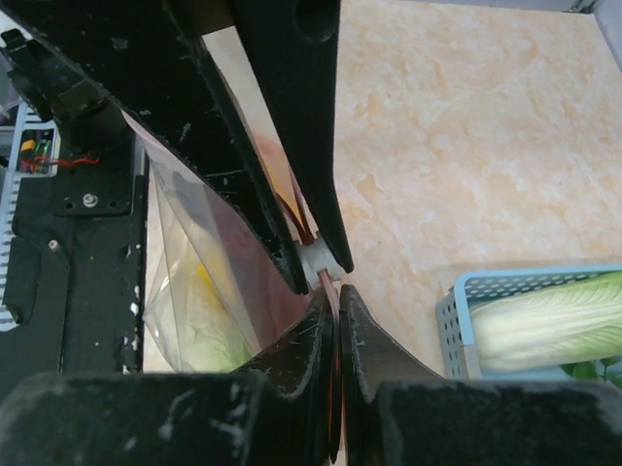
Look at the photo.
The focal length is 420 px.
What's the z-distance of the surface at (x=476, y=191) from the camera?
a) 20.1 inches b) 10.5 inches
a) 20.1 inches
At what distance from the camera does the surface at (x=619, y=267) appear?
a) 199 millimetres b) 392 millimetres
b) 392 millimetres
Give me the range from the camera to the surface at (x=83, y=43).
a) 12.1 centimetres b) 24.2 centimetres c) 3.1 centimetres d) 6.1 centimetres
d) 6.1 centimetres
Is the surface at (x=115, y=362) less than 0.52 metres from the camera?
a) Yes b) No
a) Yes
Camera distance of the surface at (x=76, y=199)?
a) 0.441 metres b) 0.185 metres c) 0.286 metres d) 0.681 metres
a) 0.441 metres
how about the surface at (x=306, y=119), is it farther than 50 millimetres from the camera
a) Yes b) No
a) Yes
